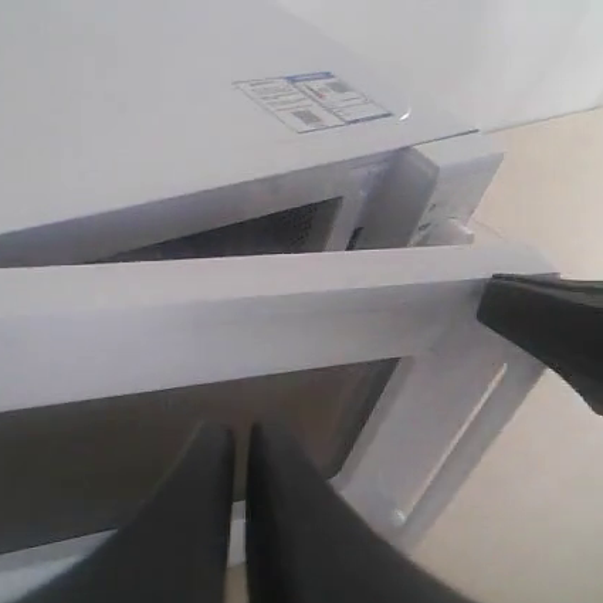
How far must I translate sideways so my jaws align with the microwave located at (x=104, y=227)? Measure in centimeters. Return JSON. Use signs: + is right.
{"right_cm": -6.7}
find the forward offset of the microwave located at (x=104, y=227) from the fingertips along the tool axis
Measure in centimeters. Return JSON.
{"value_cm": 20.2}
